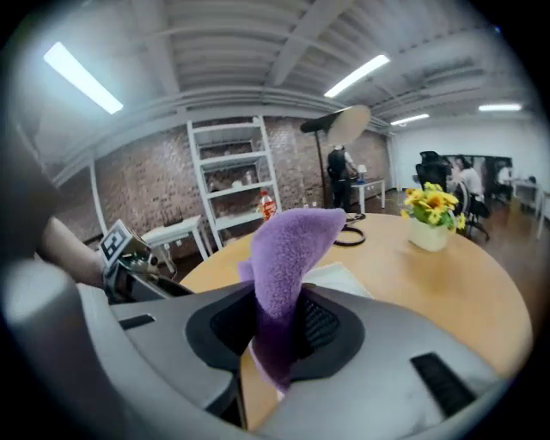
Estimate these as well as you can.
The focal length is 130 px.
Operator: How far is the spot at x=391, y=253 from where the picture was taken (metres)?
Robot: 0.31 metres
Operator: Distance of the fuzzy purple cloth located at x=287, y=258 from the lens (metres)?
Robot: 0.09 metres
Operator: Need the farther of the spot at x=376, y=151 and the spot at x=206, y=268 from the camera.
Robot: the spot at x=376, y=151
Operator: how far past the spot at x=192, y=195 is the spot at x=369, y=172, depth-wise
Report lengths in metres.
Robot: 1.59 metres
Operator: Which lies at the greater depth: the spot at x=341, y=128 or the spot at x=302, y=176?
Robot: the spot at x=302, y=176
